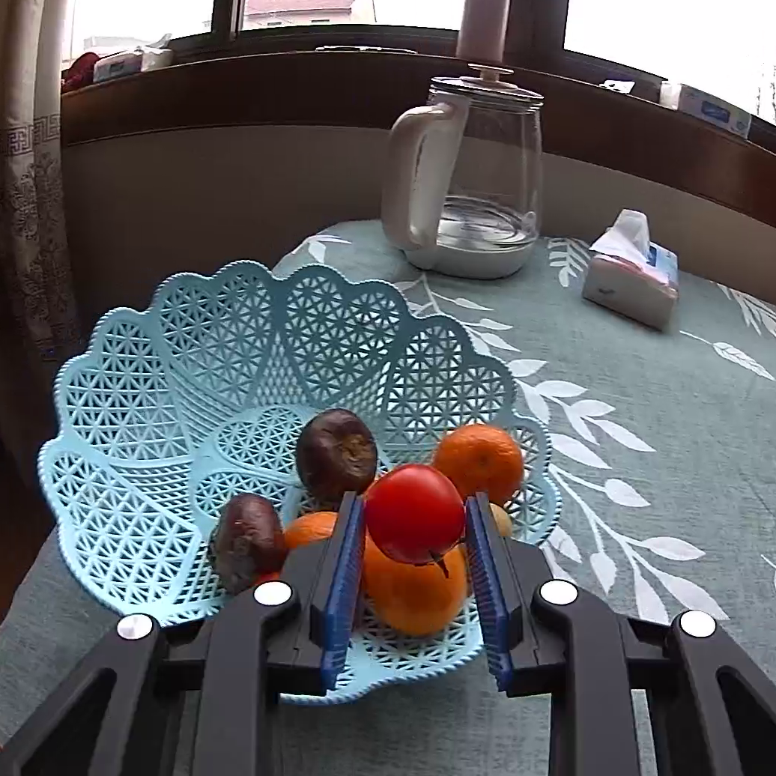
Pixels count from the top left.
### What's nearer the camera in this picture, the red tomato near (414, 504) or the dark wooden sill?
the red tomato

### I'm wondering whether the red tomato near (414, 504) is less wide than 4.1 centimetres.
yep

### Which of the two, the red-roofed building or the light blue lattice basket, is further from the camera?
the red-roofed building

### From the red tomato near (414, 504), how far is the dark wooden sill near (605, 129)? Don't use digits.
sixty-two centimetres

